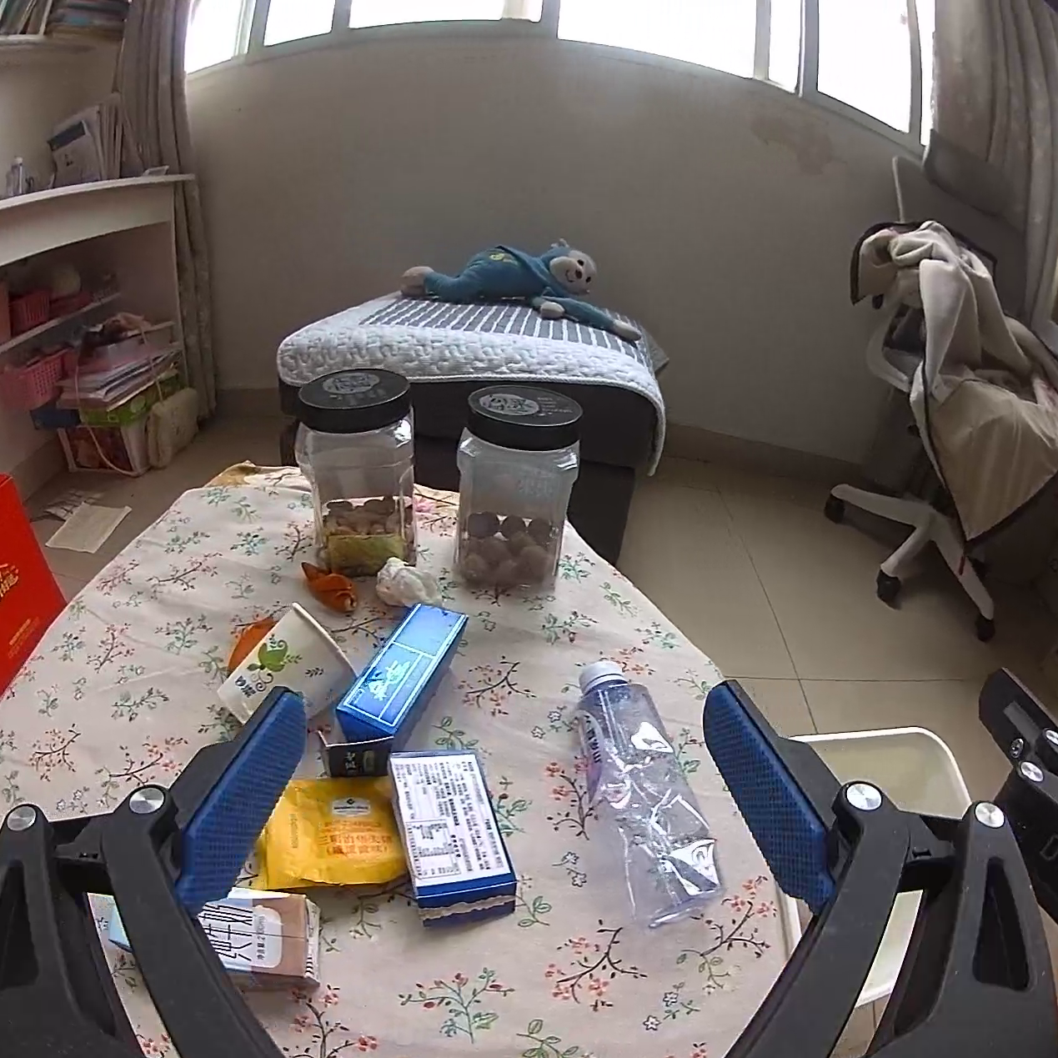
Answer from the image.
Input: Looking at the gripper camera image, is the blue box @ (388, 698) narrower than 10 cm?
Output: yes
Input: Which way across the photo must the white bin @ (906, 762) be dragged so that it reaches the paper cup? Answer right or left.
Output: left
Input: Going from the paper cup @ (295, 656) to the blue box @ (388, 698), what are the camera-frame left/right, up/down and forward/back distances? Measure in cm.
Output: right by 6 cm / down by 2 cm / back by 0 cm
Input: To reach the glossy yellow pouch, which way would the white bin @ (906, 762) need to slide across the image, right or left?
Output: left
Input: If the robot picked up the glossy yellow pouch and carried it over to the paper cup, would it move up or down in the image?
Output: up
